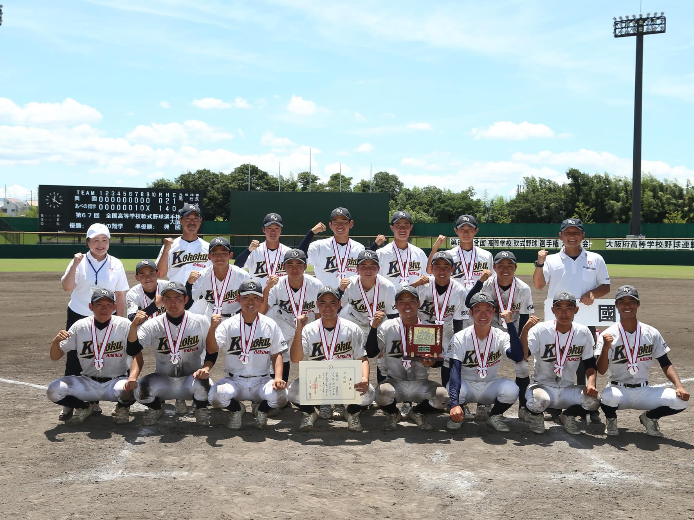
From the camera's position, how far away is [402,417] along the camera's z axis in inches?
266

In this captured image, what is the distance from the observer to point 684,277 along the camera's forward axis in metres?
27.2

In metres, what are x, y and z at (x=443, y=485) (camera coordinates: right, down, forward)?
(0.73, 1.70, 4.75)

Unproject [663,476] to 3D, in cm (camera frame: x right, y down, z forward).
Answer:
(250, 171, 496)

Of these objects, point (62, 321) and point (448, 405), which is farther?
point (62, 321)

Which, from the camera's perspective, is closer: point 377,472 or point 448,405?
point 377,472

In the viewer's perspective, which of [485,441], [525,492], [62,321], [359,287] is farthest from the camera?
[62,321]

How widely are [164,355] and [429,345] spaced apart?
9.20 feet

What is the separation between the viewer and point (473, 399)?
641 centimetres

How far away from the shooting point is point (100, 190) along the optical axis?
3633cm

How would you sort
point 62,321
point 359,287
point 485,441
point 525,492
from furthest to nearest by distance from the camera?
1. point 62,321
2. point 359,287
3. point 485,441
4. point 525,492

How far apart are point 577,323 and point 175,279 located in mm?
4788

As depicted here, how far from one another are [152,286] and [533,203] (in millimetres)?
72651

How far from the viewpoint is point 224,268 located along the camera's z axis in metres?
7.42

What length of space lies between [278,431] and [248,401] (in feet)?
4.43

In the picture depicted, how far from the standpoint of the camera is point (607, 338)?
6263 mm

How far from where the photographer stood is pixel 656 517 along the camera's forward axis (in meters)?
4.18

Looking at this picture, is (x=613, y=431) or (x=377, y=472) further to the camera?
(x=613, y=431)

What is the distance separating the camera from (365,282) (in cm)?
699

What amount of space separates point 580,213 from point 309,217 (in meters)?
42.2

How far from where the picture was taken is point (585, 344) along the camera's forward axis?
634cm

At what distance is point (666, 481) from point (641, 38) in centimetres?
4812

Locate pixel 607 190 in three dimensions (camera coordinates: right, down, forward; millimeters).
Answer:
(29599, -7900, 71524)
